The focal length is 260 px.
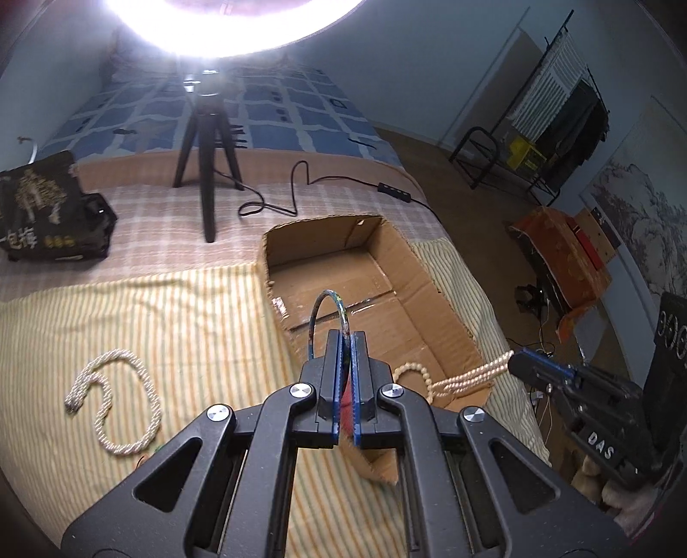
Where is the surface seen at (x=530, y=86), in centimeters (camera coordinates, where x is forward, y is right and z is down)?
(108.4, 122.4, -120.9)

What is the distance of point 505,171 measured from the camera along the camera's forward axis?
2122 millimetres

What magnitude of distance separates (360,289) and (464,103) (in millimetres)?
2039

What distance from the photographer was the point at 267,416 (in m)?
0.07

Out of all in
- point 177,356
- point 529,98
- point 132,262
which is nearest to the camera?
point 177,356

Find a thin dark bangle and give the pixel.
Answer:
[315,309]

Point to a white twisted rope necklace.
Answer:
[148,382]

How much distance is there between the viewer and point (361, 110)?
1.53 m

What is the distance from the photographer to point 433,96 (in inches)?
59.89

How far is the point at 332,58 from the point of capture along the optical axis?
1.16m

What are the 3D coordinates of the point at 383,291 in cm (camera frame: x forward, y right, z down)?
(33.3, 5.0, 2.6)

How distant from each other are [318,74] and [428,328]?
4.202ft

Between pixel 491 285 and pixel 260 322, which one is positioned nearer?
pixel 260 322

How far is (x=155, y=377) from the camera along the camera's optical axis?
0.18 m

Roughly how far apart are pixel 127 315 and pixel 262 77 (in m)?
0.96

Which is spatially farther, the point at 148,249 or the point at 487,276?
the point at 487,276

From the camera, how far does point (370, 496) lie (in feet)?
0.61

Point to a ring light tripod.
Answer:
(206, 142)

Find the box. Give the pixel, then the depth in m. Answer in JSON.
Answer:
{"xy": [275, 266], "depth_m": 0.298}

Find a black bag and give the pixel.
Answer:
(47, 215)

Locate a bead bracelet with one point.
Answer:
[423, 374]

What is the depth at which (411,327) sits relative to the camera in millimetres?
320

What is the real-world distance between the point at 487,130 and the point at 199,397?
8.322 ft
